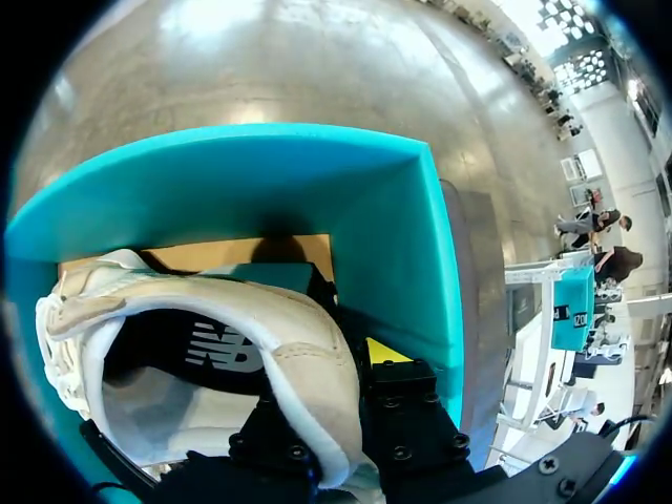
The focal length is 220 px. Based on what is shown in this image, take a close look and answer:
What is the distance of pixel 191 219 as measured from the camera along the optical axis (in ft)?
0.353

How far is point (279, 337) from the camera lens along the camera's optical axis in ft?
0.225

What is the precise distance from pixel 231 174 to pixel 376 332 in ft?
0.395

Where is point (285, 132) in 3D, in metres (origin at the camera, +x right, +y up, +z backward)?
(-0.022, 0.041, -0.062)

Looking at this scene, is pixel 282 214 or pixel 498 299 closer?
pixel 282 214

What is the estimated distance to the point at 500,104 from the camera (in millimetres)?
2341

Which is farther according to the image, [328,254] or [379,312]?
[328,254]

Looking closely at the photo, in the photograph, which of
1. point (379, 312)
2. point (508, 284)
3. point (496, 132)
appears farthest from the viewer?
point (496, 132)

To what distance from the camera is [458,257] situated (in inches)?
10.97

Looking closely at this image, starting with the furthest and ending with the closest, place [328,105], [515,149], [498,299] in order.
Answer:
[515,149] → [328,105] → [498,299]

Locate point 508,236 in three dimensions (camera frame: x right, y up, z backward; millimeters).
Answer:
(1512, 206, -1723)

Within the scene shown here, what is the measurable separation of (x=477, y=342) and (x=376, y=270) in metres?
0.269

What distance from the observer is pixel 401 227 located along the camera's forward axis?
0.100 meters

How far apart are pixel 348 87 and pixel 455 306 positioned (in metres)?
1.662

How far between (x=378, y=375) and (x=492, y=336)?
33.6 centimetres

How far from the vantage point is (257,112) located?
3.138 ft

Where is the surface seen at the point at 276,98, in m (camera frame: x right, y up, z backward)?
(-0.440, 0.951, -1.008)

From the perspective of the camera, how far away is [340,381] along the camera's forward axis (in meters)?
0.067

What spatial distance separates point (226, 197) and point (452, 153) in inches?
73.39

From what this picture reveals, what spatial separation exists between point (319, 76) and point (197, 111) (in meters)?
0.846

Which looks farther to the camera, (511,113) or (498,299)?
(511,113)

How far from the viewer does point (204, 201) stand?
89mm

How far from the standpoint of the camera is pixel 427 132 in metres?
1.440
